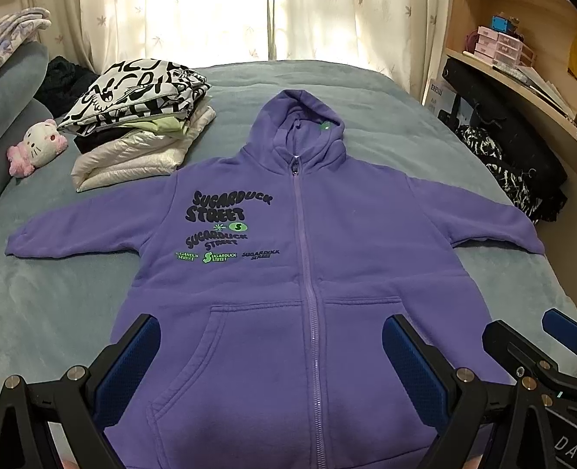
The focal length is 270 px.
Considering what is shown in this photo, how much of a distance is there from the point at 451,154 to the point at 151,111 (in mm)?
755

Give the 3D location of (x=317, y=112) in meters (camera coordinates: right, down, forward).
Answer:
(0.080, -0.323, 0.657)

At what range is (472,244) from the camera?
0.409 meters

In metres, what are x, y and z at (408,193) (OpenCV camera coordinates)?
(0.234, -0.079, 0.478)

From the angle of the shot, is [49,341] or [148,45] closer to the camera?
[49,341]

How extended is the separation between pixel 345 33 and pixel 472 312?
1357mm

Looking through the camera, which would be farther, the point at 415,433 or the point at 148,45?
the point at 148,45

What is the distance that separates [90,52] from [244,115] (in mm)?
1166

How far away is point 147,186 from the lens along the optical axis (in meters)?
0.474

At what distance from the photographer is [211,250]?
1.222 feet

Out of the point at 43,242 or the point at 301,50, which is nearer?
the point at 43,242

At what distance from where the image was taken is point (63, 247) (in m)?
0.355

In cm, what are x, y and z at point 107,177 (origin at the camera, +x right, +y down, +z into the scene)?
(-39.5, -13.0, 48.1)

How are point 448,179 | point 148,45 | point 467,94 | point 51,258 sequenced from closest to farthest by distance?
point 51,258 < point 448,179 < point 467,94 < point 148,45

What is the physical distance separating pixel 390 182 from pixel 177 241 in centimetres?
40.8

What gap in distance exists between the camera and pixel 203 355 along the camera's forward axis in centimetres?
25.3

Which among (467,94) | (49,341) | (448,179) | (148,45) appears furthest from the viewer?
(148,45)

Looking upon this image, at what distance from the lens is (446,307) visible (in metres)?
0.308

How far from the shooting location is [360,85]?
0.932 metres

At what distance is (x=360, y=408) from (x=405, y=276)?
19.7 cm

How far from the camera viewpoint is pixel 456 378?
2.50 inches

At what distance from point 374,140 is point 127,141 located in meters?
0.581

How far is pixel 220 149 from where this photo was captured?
57.5 centimetres
